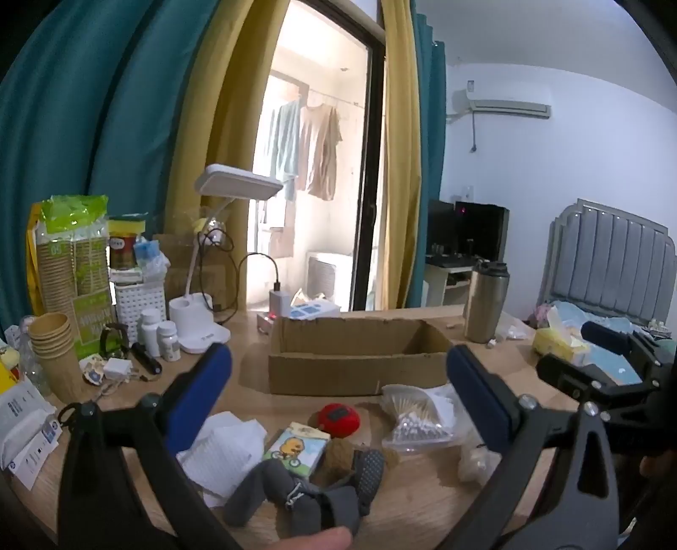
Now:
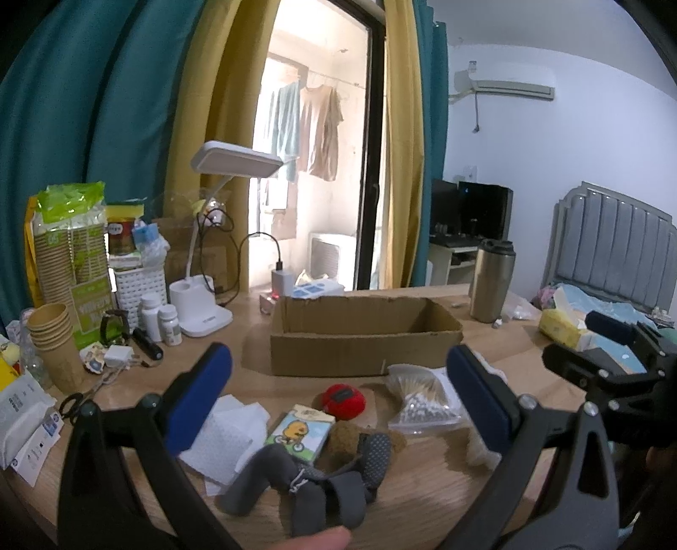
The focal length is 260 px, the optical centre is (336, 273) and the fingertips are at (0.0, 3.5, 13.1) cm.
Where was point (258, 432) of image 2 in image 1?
[256, 448]
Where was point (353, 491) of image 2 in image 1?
[347, 504]
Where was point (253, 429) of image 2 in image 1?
[251, 444]
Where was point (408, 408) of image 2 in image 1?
[402, 426]
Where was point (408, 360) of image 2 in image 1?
[401, 381]
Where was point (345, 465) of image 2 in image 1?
[340, 480]
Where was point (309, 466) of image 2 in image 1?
[305, 481]
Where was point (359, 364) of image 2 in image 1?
[354, 384]
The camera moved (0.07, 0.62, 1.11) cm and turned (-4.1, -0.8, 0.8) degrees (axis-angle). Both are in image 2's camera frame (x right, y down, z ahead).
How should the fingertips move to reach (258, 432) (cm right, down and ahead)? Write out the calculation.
In image 1: (256, 448)
Lens distortion: too large to triangulate
Depth ≈ 20.5 cm
Right of the camera ≈ -7.4 cm
Down from the camera ≈ 15.1 cm
From the fingertips = (right, down, depth) − fingertips = (-7.4, 15.1, 20.5) − (0.0, 3.5, 13.1) = (-7.4, 11.6, 7.4) cm
Between the fingers? no
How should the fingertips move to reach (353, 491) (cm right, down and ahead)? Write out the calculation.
In image 1: (347, 504)
Lens distortion: too large to triangulate
Depth ≈ 14.4 cm
Right of the camera ≈ 1.3 cm
Down from the camera ≈ 16.4 cm
From the fingertips = (right, down, depth) − fingertips = (1.3, 16.4, 14.4) − (0.0, 3.5, 13.1) = (1.3, 12.9, 1.3) cm
Between the fingers? no
